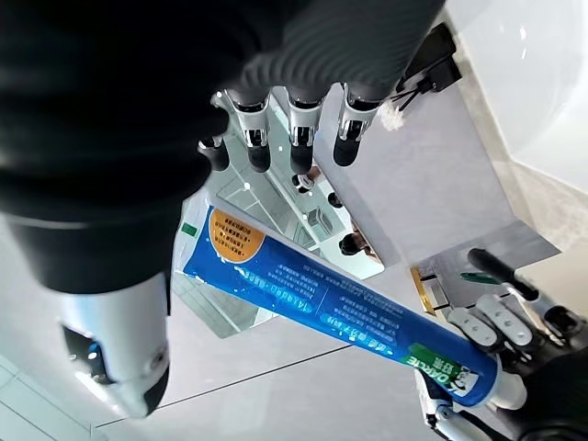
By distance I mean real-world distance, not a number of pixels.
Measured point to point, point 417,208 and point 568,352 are 52 centimeters apart.
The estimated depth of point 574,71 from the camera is 38 centimeters.
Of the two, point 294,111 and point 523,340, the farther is point 523,340.
